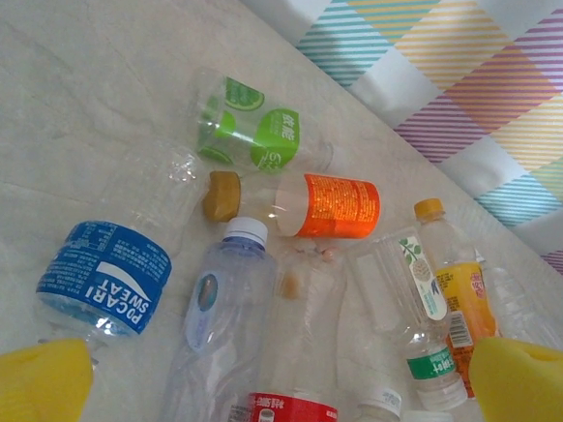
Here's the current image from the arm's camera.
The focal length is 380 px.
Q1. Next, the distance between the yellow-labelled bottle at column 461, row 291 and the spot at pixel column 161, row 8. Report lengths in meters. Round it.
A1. Approximately 0.41 meters

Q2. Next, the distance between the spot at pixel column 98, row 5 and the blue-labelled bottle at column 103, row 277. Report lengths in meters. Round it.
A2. Approximately 0.27 meters

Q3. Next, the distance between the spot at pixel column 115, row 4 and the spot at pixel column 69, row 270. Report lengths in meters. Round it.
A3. Approximately 0.28 meters

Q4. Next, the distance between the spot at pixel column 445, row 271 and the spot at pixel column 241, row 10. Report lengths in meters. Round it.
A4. Approximately 0.37 meters

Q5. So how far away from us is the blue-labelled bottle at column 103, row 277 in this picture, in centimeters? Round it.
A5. Approximately 19 centimeters

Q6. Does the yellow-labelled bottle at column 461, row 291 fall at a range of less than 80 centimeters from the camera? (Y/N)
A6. Y

